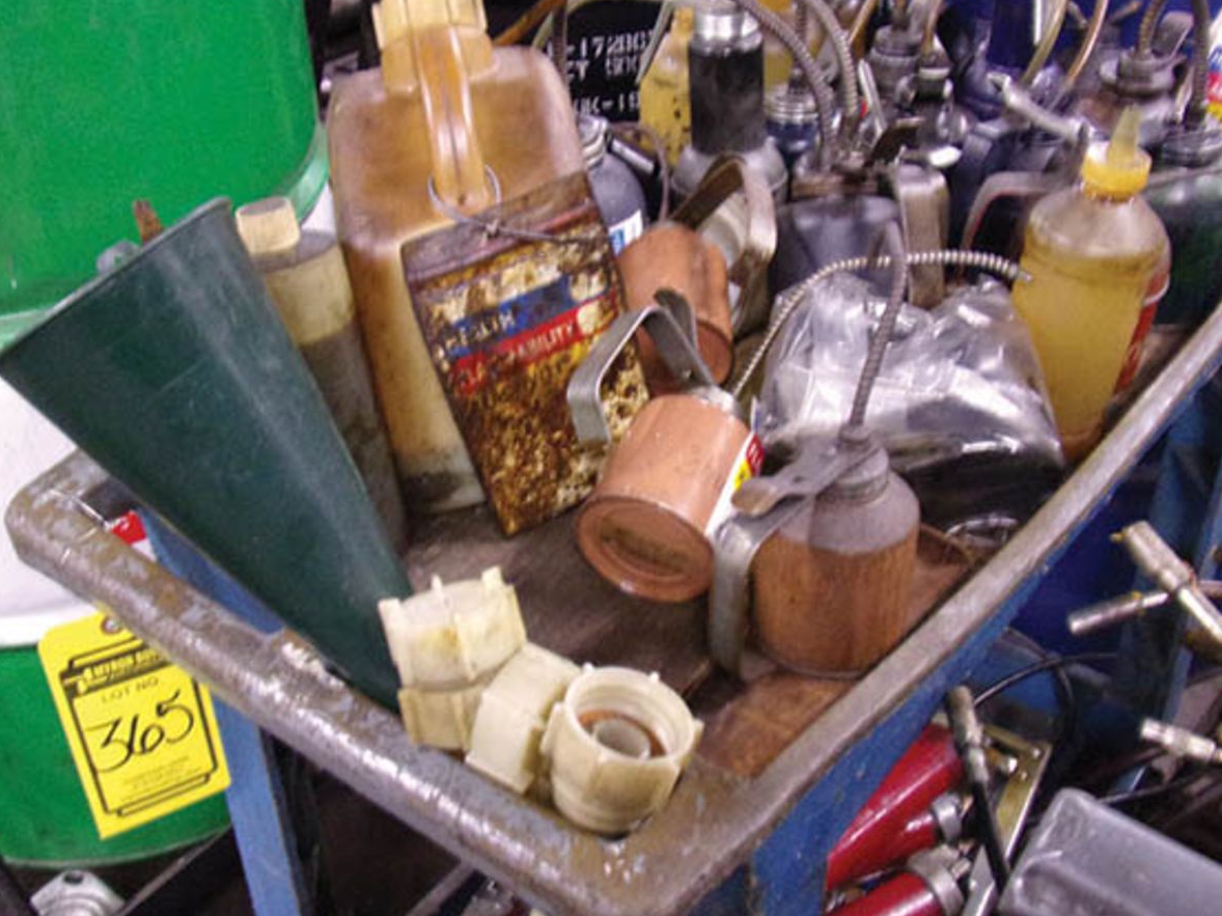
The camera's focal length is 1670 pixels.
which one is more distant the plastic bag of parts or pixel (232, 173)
Pixel (232, 173)

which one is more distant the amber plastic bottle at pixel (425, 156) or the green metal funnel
The amber plastic bottle

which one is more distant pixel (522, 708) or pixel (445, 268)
Pixel (445, 268)

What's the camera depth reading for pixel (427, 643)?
80.2 cm

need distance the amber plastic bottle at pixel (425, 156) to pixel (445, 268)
9.8 cm

